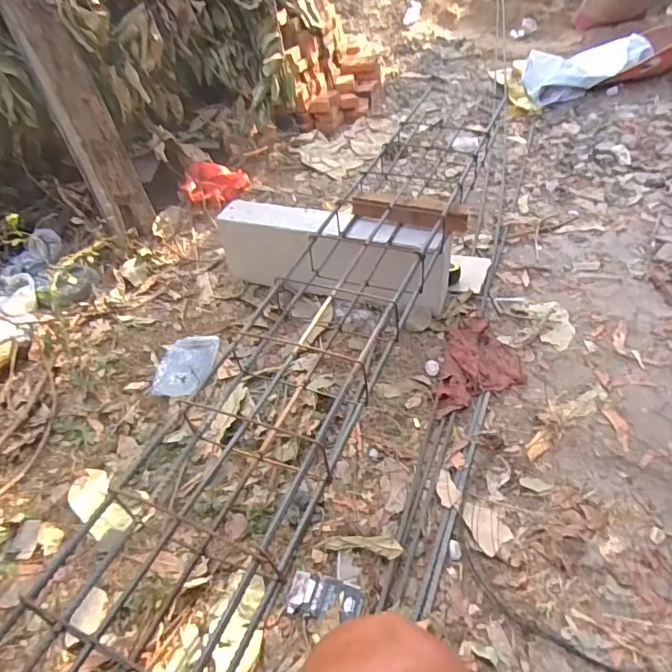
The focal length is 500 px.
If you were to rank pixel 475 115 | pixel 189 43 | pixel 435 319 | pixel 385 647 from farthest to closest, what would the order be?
pixel 475 115 → pixel 189 43 → pixel 435 319 → pixel 385 647

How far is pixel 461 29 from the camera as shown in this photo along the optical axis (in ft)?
8.031

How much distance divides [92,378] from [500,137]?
159.4 centimetres

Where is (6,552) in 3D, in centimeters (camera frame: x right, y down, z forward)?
(-55.1, 36.1, 83.3)

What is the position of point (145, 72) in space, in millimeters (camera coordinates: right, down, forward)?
(-536, -743, 1405)

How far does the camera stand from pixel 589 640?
2.341 ft

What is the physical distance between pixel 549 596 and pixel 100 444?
0.868 metres

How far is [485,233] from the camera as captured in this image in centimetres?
142.8

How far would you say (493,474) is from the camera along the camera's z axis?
2.964 ft

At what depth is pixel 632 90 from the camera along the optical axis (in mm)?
1935

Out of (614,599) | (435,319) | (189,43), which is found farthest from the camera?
(189,43)

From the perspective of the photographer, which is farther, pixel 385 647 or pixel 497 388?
pixel 497 388

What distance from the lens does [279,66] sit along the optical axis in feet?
5.361

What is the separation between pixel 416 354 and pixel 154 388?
586 millimetres

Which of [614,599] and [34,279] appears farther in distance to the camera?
[34,279]

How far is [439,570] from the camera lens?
0.798 m

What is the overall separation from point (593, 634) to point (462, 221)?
0.756 meters

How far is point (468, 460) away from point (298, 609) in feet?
1.269

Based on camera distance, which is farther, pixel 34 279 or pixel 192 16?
pixel 192 16

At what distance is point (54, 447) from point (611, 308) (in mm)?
1267

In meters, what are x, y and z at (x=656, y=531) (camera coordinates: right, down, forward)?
(0.511, 0.311, 0.811)

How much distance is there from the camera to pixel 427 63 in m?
2.330

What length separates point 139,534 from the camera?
86.4 cm
